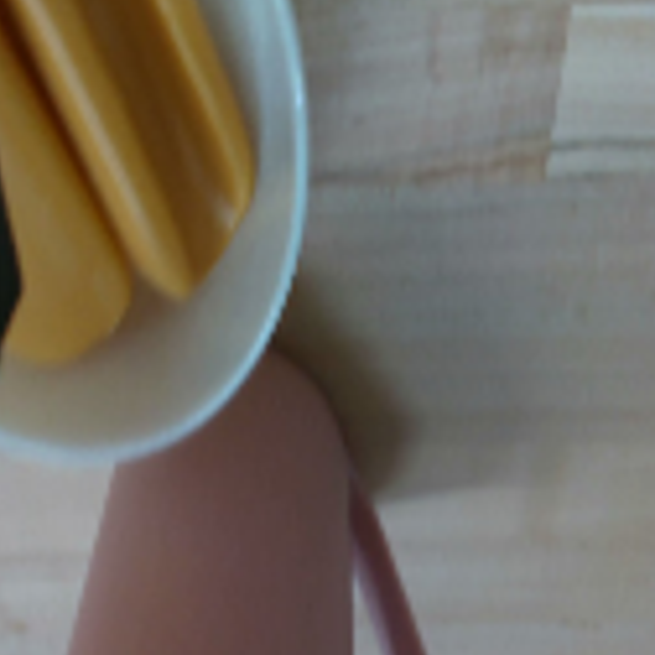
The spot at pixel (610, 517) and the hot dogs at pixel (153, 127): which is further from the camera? The spot at pixel (610, 517), it's more distant.
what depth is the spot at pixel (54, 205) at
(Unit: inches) 5.8 in, roughly.
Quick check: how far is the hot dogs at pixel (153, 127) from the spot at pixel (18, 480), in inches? ~4.8 in
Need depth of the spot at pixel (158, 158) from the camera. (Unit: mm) Maybe 155 mm.
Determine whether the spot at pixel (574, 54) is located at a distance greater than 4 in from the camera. Yep.
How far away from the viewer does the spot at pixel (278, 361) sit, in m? Depth: 0.195 m.
